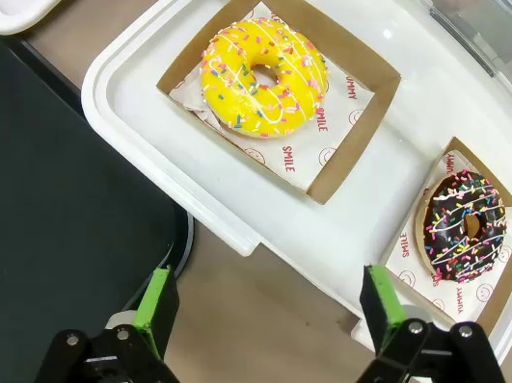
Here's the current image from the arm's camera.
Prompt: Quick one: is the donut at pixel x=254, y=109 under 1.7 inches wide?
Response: no

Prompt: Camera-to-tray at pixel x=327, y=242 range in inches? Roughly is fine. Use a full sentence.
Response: The image puts the tray at pixel x=327, y=242 at a depth of 10 inches.

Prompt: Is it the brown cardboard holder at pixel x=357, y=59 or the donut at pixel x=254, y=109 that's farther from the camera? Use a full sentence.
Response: Between the brown cardboard holder at pixel x=357, y=59 and the donut at pixel x=254, y=109, the greater distance from the camera belongs to the brown cardboard holder.

